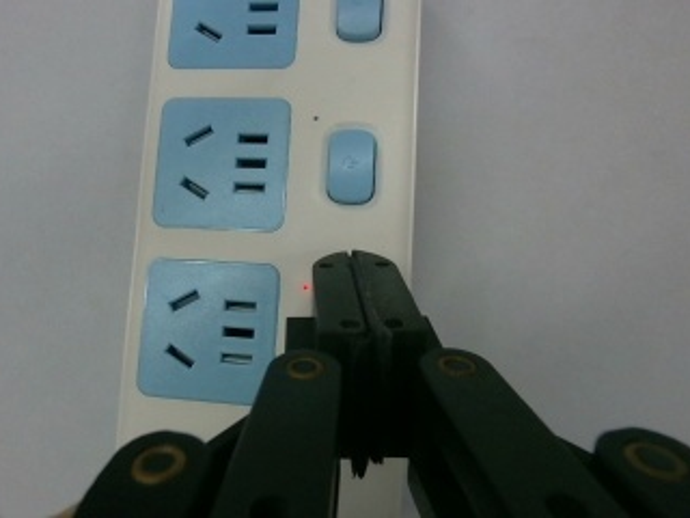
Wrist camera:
Q: Say the depth of the point at [104, 141]. [cm]
A: 15.2 cm
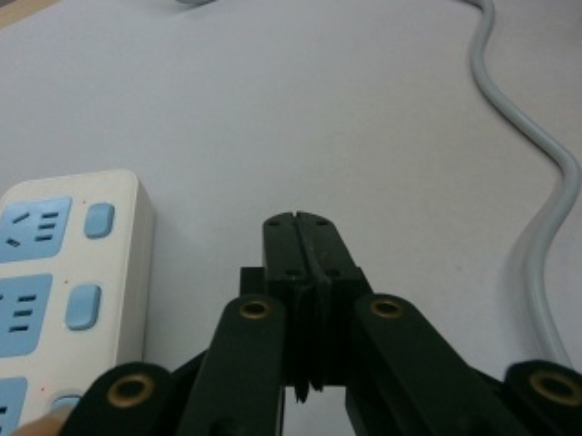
Q: Say the depth of the point at [341, 135]. [cm]
A: 24.7 cm
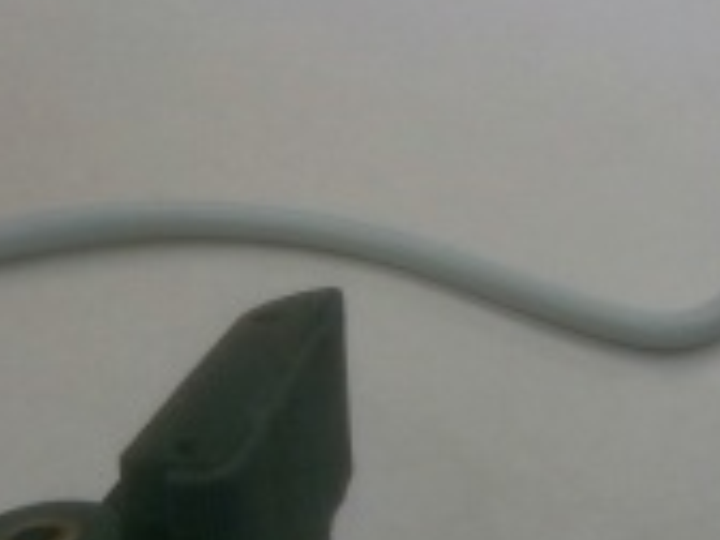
Q: Say the depth of the point at [606, 332]. [cm]
A: 17.9 cm
